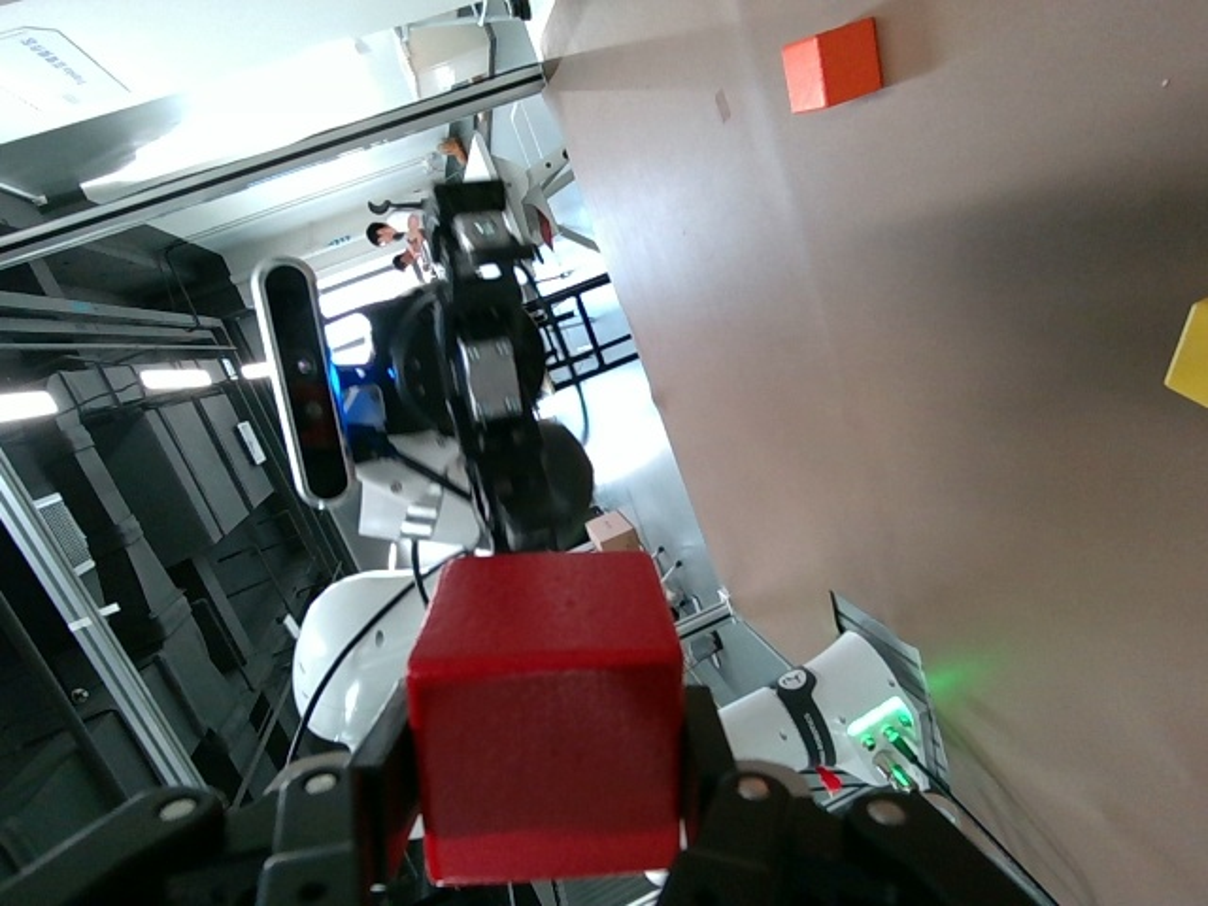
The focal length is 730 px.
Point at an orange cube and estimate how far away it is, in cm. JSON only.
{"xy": [833, 63], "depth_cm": 52.2}
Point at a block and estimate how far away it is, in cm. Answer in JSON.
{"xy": [546, 720], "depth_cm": 13.1}
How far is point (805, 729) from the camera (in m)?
0.885
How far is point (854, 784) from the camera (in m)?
0.933
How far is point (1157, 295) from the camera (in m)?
0.396
